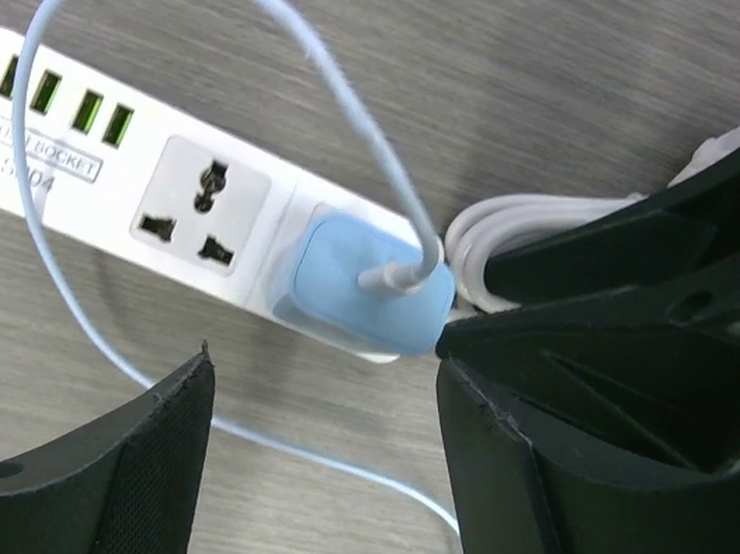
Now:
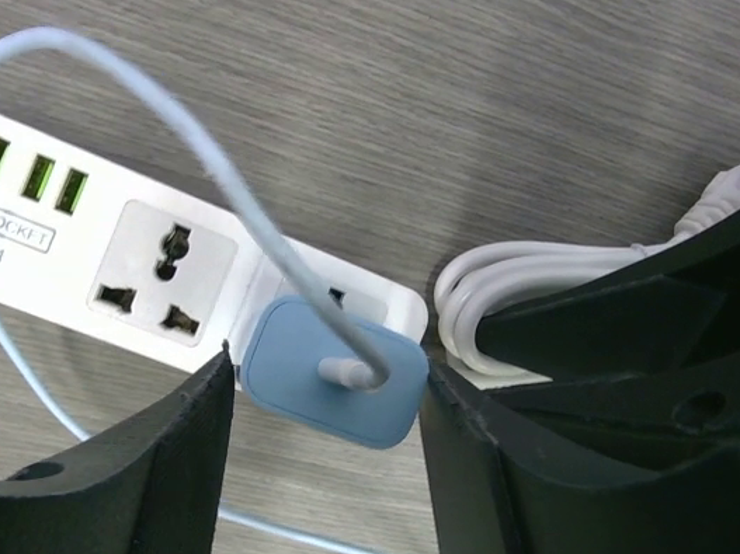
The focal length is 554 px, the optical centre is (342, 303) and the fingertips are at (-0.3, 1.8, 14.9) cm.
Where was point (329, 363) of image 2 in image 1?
[366, 275]
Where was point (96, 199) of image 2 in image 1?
[140, 134]
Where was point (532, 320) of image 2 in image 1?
[538, 256]
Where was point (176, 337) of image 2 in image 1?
[211, 266]
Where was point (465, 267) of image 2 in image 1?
[475, 215]
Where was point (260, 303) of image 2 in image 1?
[290, 237]
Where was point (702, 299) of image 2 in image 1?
[697, 231]
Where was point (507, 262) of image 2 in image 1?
[516, 210]
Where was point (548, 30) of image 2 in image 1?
[556, 3]
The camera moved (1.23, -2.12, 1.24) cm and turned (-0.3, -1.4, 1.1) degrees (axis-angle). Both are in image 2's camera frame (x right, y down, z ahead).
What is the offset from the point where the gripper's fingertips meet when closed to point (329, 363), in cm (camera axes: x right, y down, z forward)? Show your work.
Same point in image 1: (366, 275)
Lens distortion: small
With the camera's turn undone = (366, 275) rotated by (0.3, 1.4, -1.1) degrees = (379, 271)
Disparity in y = 271 - 363 = -92 px
Pixels from centre = 271 - 303 = -32 px
Depth = (focal length * move down - pixels from centre * move ahead) / disparity = (554 * (-2.12) - (-32) * 1.24) / (-92) = (-1174.48 - (-39.68)) / (-92) = -1134.8 / (-92) = 12.3 cm
Right of the camera = (x - centre x) * depth / focal length = (329 - 342) * 12.3 / 554 = -0.3 cm
Down from the camera = (y - centre y) * depth / focal length = (363 - 303) * 12.3 / 554 = 1.3 cm
From the fingertips = (right, down, depth) - fingertips = (-0.3, 1.3, 12.3) - (-0.3, 1.8, 14.9) = (0.0, -0.5, -2.6) cm
Between the fingers? no
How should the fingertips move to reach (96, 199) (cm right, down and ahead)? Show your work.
Same point in image 1: (140, 134)
Lens distortion: small
With the camera's turn undone = (140, 134) rotated by (0.3, 1.4, -1.1) degrees = (152, 136)
Disparity in y = 136 - 199 = -63 px
Pixels from centre = 136 - 303 = -167 px
Depth = (focal length * move down - pixels from centre * move ahead) / disparity = (554 * (-2.12) - (-167) * 1.24) / (-63) = (-1174.48 - (-207.08)) / (-63) = -967.4 / (-63) = 15.4 cm
Right of the camera = (x - centre x) * depth / focal length = (96 - 342) * 15.4 / 554 = -6.8 cm
Down from the camera = (y - centre y) * depth / focal length = (199 - 303) * 15.4 / 554 = -2.9 cm
From the fingertips = (right, down, depth) - fingertips = (-6.8, -2.9, 15.4) - (-0.3, 1.8, 14.9) = (-6.5, -4.7, 0.5) cm
Between the fingers? no
